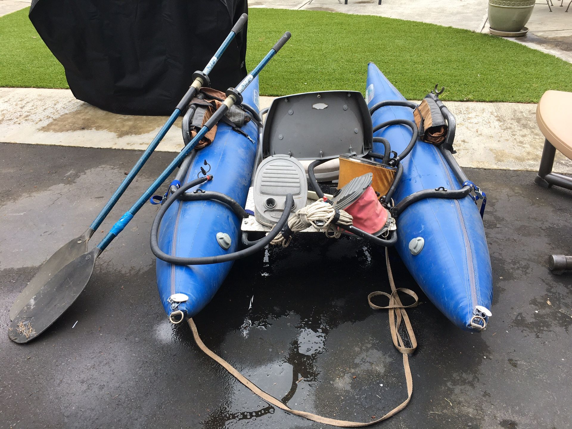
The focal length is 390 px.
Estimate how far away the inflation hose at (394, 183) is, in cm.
289.5
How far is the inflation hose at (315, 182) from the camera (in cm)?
281.1
